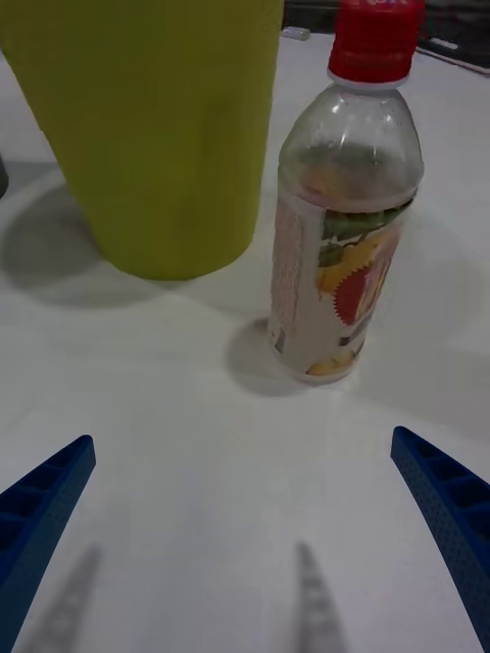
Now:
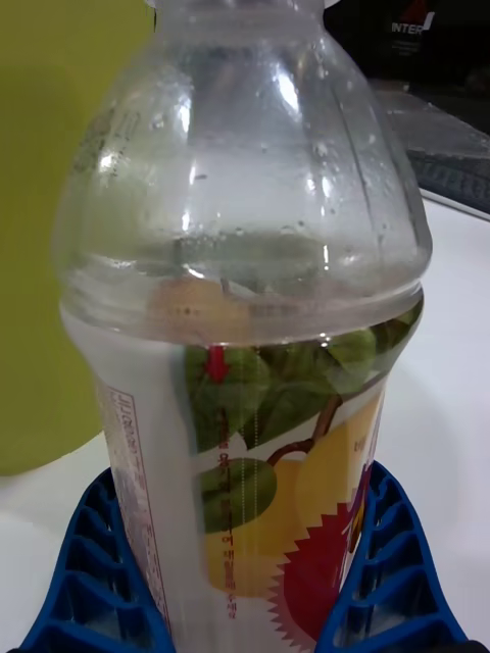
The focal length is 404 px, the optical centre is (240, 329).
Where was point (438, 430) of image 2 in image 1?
[468, 273]
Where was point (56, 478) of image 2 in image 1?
[209, 282]
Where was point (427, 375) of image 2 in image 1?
[471, 239]
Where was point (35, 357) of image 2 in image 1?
[207, 199]
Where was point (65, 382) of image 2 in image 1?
[219, 219]
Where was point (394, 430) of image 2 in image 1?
[434, 271]
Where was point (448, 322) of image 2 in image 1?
out of view
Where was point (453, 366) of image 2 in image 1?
out of view
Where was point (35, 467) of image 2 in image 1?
[196, 276]
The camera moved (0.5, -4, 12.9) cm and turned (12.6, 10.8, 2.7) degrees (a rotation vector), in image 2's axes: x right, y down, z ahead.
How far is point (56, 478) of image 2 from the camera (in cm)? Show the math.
Same point in image 1: (209, 282)
Lens distortion: small
Without the rotation = (209, 282) rotated by (-12.6, -10.8, -2.7) degrees = (130, 375)
Disparity in y = 375 - 478 = -103 px
Pixels from centre = 375 - 329 = 46 px
Depth = (focal length * move down - pixels from centre * move ahead) / disparity = (404 * (-4) - 46 * 12.9) / (-103) = (-1616 - 593.4) / (-103) = -2209.4 / (-103) = 21.5 cm
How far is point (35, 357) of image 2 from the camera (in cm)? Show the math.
Same point in image 1: (207, 199)
Lens distortion: small
Without the rotation = (207, 199) rotated by (-12.6, -10.8, -2.7) degrees = (127, 293)
Disparity in x = 127 - 35 = 92 px
Pixels from centre = 127 - 240 = -113 px
Depth = (focal length * move right - pixels from centre * move ahead) / disparity = (404 * 0.5 - (-113) * 12.9) / 92 = (202 - (-1457.7)) / 92 = 1659.7 / 92 = 18.0 cm
